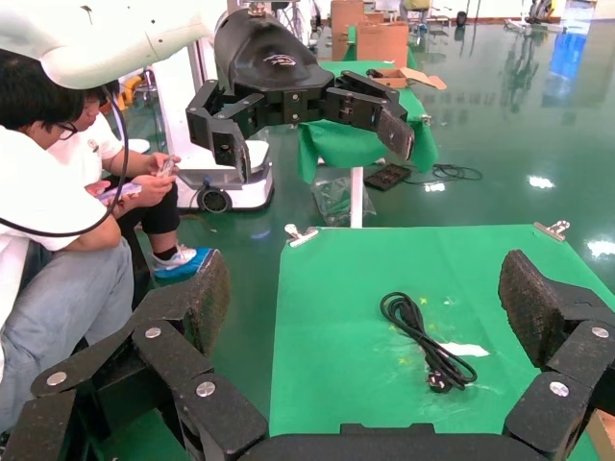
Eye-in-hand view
### Pixel (439, 120) is it farther from camera than pixel (530, 197)? (Y/N)
Y

### Which has the larger depth value, pixel (533, 157) or pixel (290, 272)?
pixel (533, 157)

### Can you tell how far pixel (228, 355) is from the camera (m)?
approximately 1.45 m

### Tell me if pixel (579, 115) is nearer to the camera than 5.9 m. (Y/N)
Y

### Depth reading at pixel (136, 129) (m)?
approximately 3.07 m

